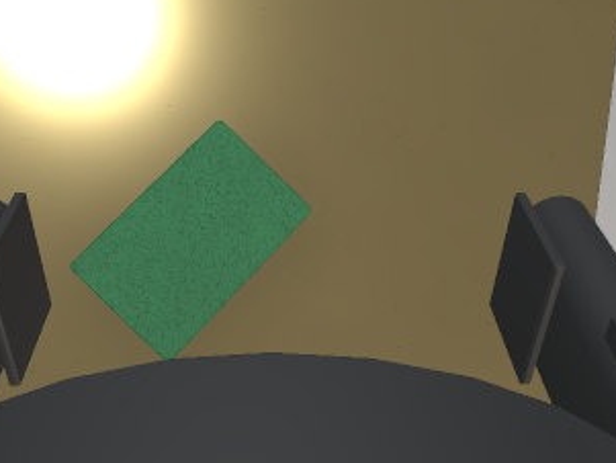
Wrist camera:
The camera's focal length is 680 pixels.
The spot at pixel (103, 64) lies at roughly 0.388 metres from the camera.
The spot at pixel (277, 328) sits 0.401 metres from the camera.
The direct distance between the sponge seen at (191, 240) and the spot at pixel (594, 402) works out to 0.296 metres.
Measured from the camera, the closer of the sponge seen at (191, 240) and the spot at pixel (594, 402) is the spot at pixel (594, 402).
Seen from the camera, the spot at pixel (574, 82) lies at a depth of 0.448 metres.
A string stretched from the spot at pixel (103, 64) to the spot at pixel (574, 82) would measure 0.303 metres.
